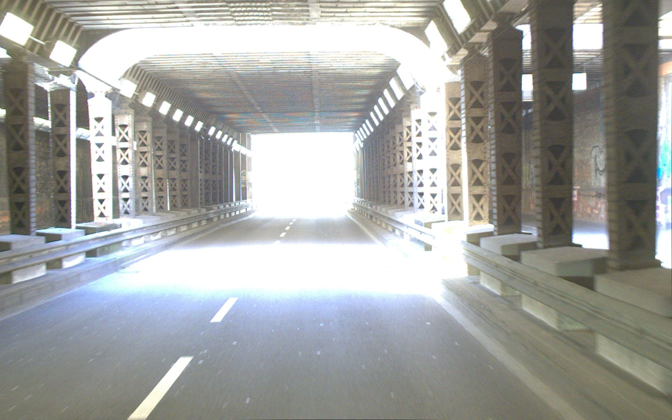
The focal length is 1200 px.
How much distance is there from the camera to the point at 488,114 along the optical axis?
2040 centimetres

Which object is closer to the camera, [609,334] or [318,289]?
[609,334]

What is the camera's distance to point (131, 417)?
320 inches

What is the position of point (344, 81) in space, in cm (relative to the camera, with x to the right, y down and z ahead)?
(32, -375, 3647)

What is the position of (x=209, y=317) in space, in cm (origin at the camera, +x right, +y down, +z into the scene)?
(-153, 137, 1481)

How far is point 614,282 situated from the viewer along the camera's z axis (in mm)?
9318

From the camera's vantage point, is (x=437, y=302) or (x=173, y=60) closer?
(x=437, y=302)

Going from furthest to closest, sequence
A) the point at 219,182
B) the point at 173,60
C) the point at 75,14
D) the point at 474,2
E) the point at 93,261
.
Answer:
1. the point at 219,182
2. the point at 173,60
3. the point at 93,261
4. the point at 75,14
5. the point at 474,2

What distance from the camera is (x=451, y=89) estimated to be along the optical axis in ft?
78.6

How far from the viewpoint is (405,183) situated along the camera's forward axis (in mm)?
42197

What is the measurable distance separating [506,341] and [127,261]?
44.5 feet

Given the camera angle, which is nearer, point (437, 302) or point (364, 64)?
point (437, 302)

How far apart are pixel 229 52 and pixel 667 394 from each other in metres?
21.5

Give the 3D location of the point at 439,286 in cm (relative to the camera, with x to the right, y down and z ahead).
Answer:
(170, 128, 1925)

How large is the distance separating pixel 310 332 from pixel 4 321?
4.39 m

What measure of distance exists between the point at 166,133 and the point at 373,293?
2176 cm

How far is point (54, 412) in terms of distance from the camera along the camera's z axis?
856 cm

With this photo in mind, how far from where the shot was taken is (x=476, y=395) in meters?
9.19

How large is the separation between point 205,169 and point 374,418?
136 ft

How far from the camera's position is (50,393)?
9299 millimetres

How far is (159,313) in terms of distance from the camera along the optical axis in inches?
606

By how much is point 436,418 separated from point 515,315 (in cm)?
478

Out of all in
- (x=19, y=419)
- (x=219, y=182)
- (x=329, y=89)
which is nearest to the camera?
(x=19, y=419)
